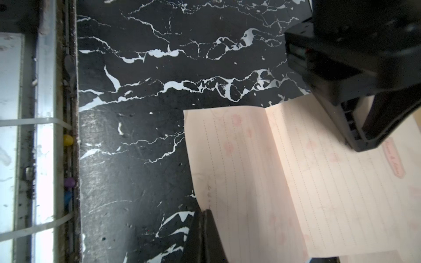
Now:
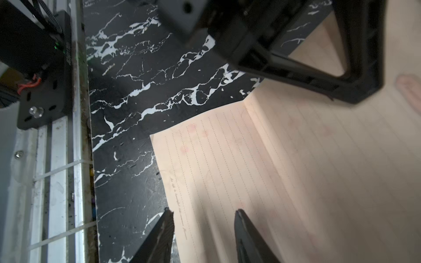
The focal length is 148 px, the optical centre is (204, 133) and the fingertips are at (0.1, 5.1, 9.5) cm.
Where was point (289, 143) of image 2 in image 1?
[303, 161]
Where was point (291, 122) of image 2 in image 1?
[309, 143]
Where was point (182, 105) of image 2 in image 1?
[214, 94]
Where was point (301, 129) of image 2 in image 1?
[316, 152]
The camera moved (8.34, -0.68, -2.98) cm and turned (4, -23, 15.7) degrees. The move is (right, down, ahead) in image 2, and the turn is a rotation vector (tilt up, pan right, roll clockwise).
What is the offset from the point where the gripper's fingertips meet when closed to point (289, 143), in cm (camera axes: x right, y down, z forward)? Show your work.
Same point in image 1: (303, 161)
Lens distortion: small
Corrected for the turn = (303, 161) rotated by (-4, 23, -15.7) degrees = (441, 135)
Disparity in x = 441 - 289 = 152 px
Pixels from centre = 441 - 204 = 237 px
Depth = (focal length * move right - pixels from centre * move ahead) / disparity = (148 * 8.34 - 237 * (-2.98)) / 152 = (1234.32 - (-706.26)) / 152 = 1940.58 / 152 = 12.8 cm
Right of the camera = (x - centre x) * depth / focal length = (289 - 204) * 12.8 / 148 = 7.4 cm
Down from the camera = (y - centre y) * depth / focal length = (143 - 133) * 12.8 / 148 = 0.9 cm
Offset = (right, down, depth) - fingertips = (7.4, 0.9, 12.8) - (0.1, 5.1, 9.5) = (7.3, -4.2, 3.3) cm
Would closing now pinch that exact spot? no
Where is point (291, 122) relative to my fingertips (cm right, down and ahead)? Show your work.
Same point in image 1: (309, 143)
Lens distortion: small
Corrected for the turn = (309, 143) rotated by (-4, 23, -15.7) degrees = (443, 106)
Disparity in x = 443 - 291 = 152 px
Pixels from centre = 443 - 204 = 239 px
Depth = (focal length * move right - pixels from centre * move ahead) / disparity = (148 * 8.34 - 239 * (-2.98)) / 152 = (1234.32 - (-712.22)) / 152 = 1946.54 / 152 = 12.8 cm
Right of the camera = (x - centre x) * depth / focal length = (291 - 204) * 12.8 / 148 = 7.5 cm
Down from the camera = (y - centre y) * depth / focal length = (122 - 133) * 12.8 / 148 = -1.0 cm
Offset = (right, down, depth) - fingertips = (7.5, -1.0, 12.8) - (0.1, 5.1, 9.5) = (7.4, -6.1, 3.3) cm
Would closing now pinch that exact spot? no
